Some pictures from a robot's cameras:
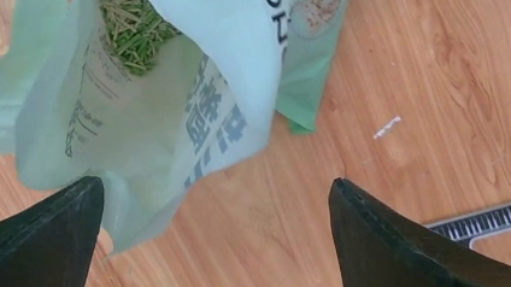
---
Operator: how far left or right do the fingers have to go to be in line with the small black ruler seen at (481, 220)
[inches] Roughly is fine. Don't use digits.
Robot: Right: eight inches.
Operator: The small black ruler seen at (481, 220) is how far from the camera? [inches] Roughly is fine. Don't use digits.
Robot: Fifteen inches.
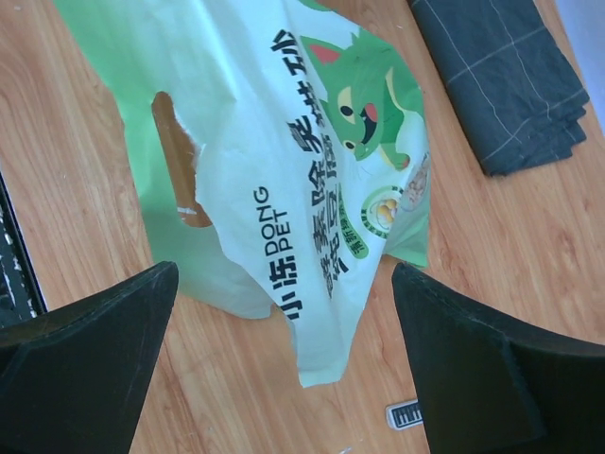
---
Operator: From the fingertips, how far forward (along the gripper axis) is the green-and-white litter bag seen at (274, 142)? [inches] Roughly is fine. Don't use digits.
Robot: Two inches.
